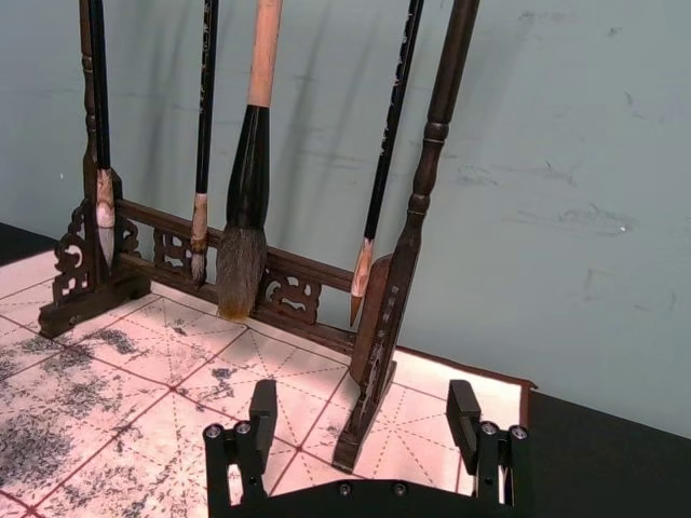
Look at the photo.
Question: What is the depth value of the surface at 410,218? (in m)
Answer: 0.247

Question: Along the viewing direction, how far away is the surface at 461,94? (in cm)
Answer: 33.1

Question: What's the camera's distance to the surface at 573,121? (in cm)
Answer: 31.4

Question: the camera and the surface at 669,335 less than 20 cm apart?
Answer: No

